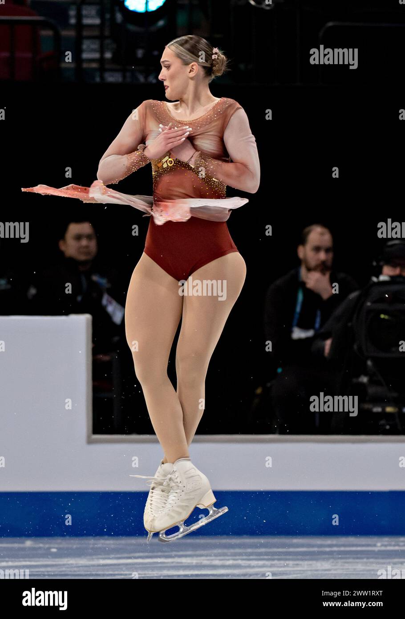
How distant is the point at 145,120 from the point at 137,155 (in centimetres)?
12

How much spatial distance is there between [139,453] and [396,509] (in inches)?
34.9

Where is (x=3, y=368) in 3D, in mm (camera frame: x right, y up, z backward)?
(-670, -197, -6059)

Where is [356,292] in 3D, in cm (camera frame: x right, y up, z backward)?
(60, 7, -704)

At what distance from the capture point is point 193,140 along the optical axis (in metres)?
4.81

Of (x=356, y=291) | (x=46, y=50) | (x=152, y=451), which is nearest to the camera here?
(x=152, y=451)

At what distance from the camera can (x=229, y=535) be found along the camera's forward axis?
571 cm

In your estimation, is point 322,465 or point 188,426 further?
point 322,465

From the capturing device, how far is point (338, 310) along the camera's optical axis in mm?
6895

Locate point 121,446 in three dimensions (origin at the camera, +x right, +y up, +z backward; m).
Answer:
(-0.27, -0.45, -5.98)

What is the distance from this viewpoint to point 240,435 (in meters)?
6.04

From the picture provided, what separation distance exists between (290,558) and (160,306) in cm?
103

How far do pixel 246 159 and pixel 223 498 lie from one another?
147 cm

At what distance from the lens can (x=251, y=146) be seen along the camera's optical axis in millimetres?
4848

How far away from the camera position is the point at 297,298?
716cm

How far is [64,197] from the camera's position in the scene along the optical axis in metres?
7.69

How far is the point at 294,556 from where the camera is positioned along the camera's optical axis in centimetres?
541

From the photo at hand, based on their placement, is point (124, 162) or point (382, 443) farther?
point (382, 443)

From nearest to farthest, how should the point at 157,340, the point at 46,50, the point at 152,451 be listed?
the point at 157,340, the point at 152,451, the point at 46,50

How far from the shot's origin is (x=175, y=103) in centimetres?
496

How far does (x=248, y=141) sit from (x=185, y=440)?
0.83 meters

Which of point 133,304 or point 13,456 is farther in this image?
point 13,456

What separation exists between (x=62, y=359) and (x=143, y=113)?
4.65 ft
